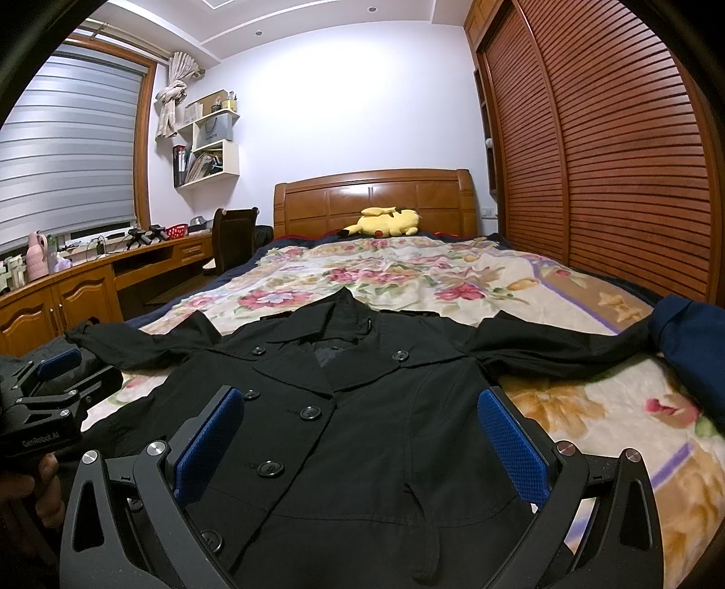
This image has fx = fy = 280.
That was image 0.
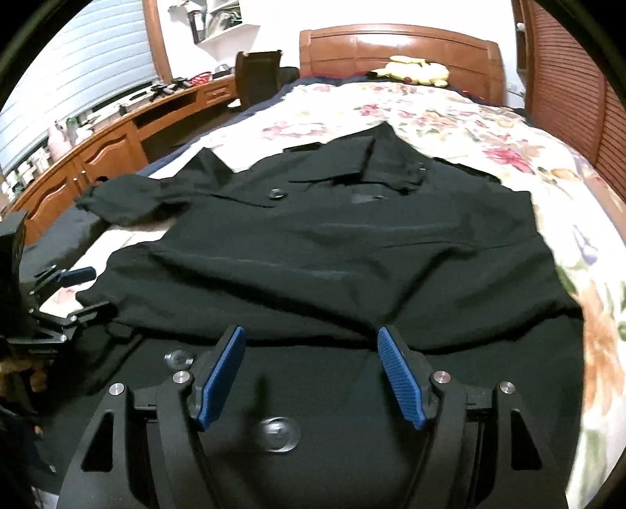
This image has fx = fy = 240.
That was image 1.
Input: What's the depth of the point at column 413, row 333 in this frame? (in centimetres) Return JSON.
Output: {"estimate_cm": 13.6}
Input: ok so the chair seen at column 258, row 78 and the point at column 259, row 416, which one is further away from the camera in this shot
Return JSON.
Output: {"estimate": "chair seen at column 258, row 78"}
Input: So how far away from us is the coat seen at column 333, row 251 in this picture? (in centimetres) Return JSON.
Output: {"estimate_cm": 18.3}
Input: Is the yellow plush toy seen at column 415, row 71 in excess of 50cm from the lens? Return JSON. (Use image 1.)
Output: {"estimate": true}
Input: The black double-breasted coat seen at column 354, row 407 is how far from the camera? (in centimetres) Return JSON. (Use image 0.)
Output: {"estimate_cm": 30.3}
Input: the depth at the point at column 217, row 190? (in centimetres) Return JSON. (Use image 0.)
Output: {"estimate_cm": 199.5}
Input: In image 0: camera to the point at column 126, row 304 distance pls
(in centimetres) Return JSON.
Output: {"estimate_cm": 108.1}
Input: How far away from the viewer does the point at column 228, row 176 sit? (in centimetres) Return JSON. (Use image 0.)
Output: {"estimate_cm": 187.8}
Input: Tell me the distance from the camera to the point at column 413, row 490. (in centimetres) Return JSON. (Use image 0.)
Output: {"estimate_cm": 17.7}
